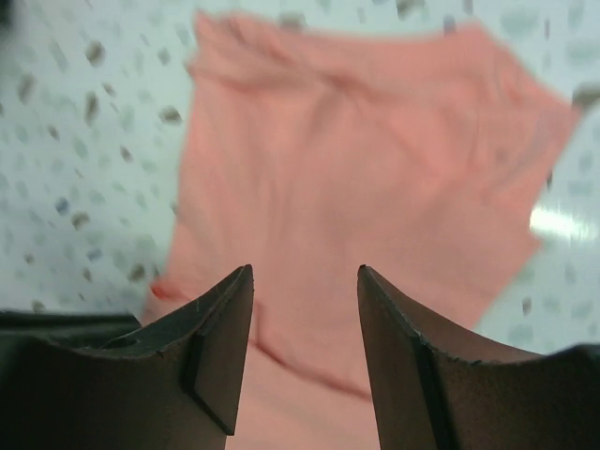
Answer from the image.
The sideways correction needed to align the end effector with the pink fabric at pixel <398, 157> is 6.4 cm to the right.
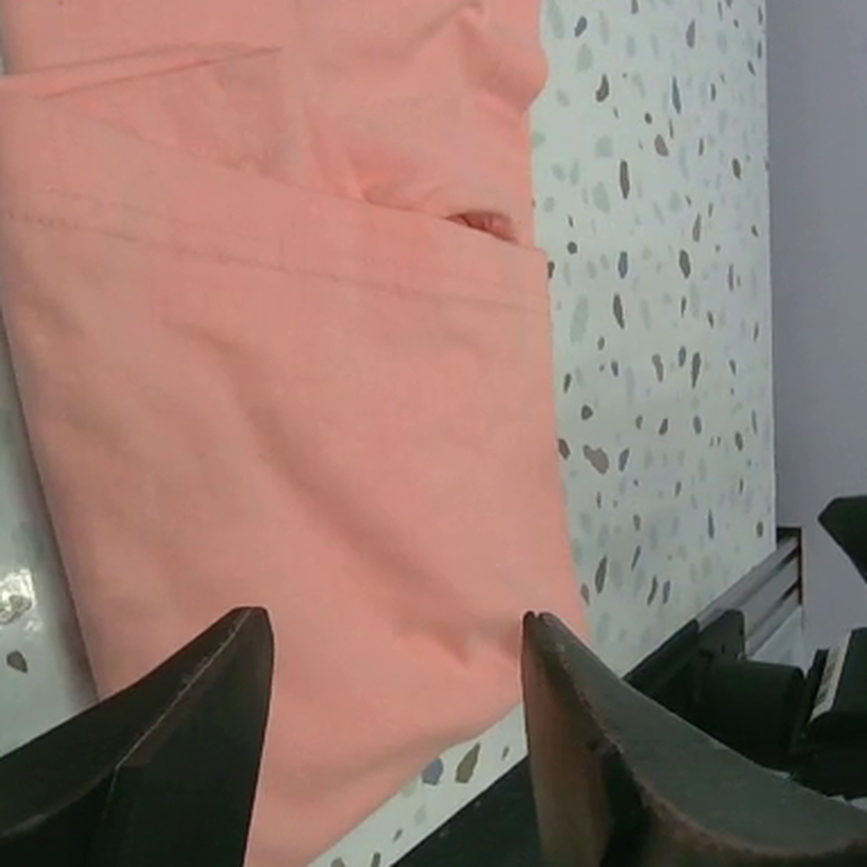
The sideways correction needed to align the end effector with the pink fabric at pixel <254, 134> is 4.1 cm to the left.
